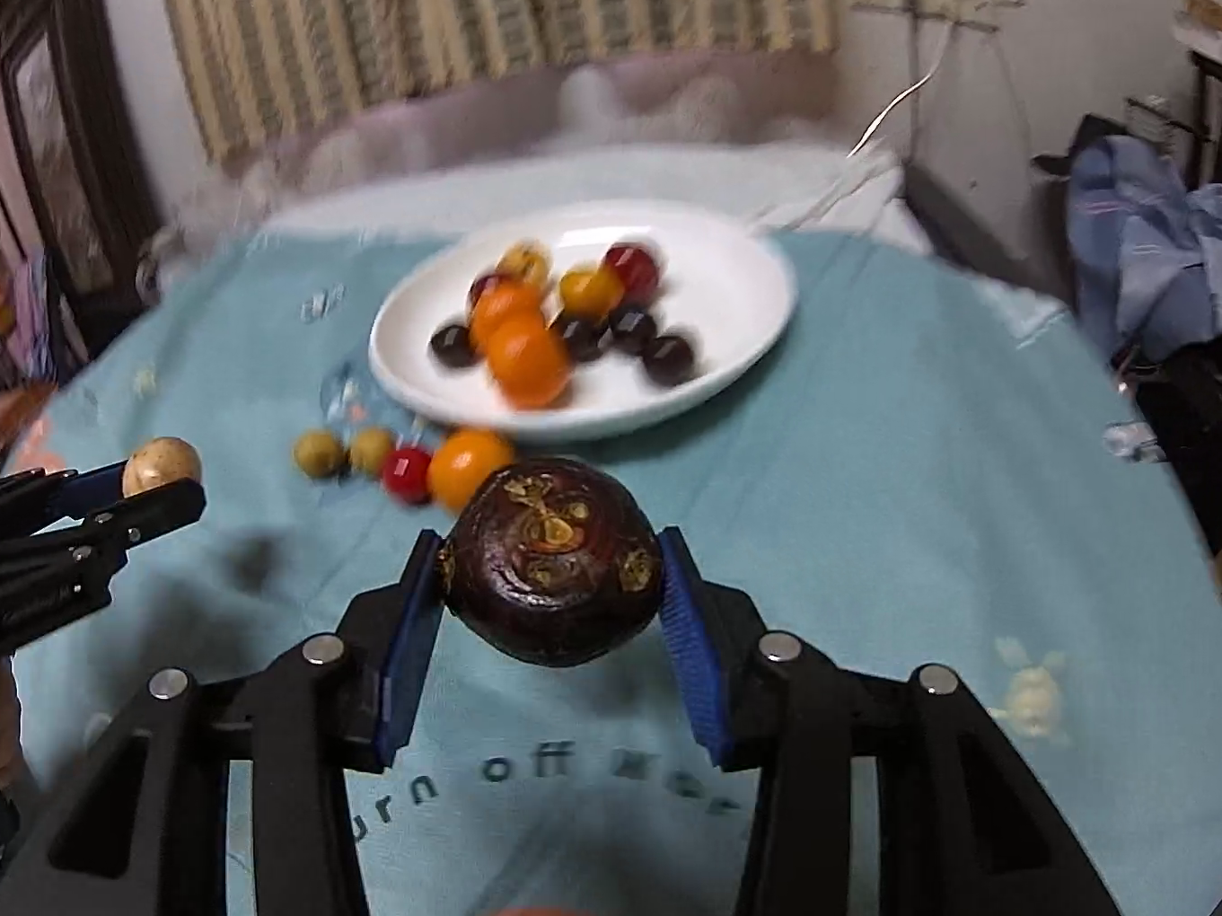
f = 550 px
In the frame, the orange at x=469, y=454 relative to the plate at x=728, y=285 is on the left.
With the dark fruit at x=549, y=560 as reference, camera depth of the plate at x=728, y=285: farther.
The answer for where the plate at x=728, y=285 is vertically in the image relative to the orange at x=469, y=454 is up.
To get the dark fruit at x=549, y=560 to the position of the orange at x=469, y=454, move it in camera terms 0.036 m to the left, 0.008 m up and 0.136 m forward.
